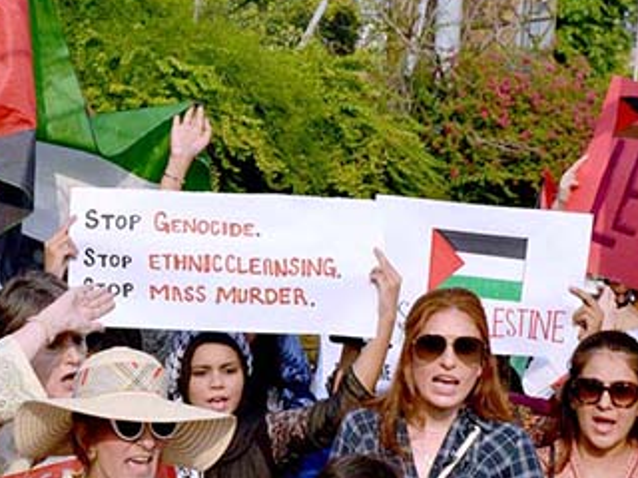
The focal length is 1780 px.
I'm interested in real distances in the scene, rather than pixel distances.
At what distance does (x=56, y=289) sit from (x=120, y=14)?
43.1ft

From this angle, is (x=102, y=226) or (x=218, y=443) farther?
(x=102, y=226)

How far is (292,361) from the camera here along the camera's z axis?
6344mm

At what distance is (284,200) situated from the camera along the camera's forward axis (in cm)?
564

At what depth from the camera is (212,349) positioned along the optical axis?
549 centimetres

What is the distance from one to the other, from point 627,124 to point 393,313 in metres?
1.88

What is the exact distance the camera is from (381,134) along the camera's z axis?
20294 mm

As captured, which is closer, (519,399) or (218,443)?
(218,443)

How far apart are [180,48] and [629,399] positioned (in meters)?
13.2

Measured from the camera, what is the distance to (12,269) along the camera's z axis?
21.8ft

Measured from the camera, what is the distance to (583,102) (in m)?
23.0

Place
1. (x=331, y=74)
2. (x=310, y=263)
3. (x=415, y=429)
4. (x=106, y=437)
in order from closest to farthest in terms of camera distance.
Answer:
(x=106, y=437) → (x=415, y=429) → (x=310, y=263) → (x=331, y=74)

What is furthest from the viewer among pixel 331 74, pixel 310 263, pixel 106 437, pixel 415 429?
pixel 331 74

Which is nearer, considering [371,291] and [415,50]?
[371,291]

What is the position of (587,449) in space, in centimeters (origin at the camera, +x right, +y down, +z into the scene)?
(74, 58, 492)

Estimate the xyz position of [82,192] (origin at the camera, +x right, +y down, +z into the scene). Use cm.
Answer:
(-75, -15, 564)

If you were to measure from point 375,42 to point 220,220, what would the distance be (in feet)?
80.8

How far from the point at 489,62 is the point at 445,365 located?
19.0 metres

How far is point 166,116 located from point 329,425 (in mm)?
2335

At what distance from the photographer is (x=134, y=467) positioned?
13.0 feet

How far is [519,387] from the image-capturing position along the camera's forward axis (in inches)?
319

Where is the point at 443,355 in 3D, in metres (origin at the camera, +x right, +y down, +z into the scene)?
(0.33, 0.31, 4.72)

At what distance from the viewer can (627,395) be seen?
483cm
